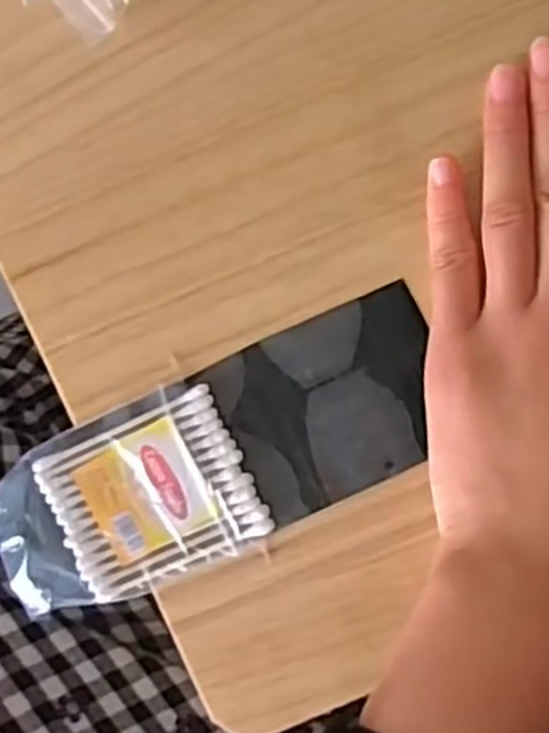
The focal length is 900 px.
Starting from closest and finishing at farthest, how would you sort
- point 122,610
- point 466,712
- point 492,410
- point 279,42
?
1. point 466,712
2. point 492,410
3. point 279,42
4. point 122,610

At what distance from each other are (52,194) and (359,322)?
0.120m

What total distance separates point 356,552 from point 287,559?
24 mm

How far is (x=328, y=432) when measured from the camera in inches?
12.45

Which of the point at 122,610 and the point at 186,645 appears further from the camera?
the point at 122,610

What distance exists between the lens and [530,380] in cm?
27.6

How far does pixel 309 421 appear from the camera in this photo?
316 millimetres

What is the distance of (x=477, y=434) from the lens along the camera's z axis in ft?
0.924

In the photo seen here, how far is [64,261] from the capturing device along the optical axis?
1.070 feet

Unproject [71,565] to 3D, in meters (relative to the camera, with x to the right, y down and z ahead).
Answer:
(-0.073, 0.072, 0.332)

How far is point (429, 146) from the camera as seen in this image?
0.991ft

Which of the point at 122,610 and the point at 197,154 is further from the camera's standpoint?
the point at 122,610

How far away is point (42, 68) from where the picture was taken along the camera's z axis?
12.63 inches

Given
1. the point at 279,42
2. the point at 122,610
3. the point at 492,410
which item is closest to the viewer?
the point at 492,410

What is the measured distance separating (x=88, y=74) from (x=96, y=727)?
24.2cm

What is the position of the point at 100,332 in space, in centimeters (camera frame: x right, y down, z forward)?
(-6.2, -1.3, 32.5)

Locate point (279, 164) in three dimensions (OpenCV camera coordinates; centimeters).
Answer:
(0.2, -7.1, 31.3)

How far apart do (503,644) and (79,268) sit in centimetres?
18.9

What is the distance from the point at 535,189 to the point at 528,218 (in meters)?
0.010

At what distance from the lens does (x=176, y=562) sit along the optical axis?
1.064ft

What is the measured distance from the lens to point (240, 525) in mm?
318

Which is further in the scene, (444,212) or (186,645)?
(186,645)
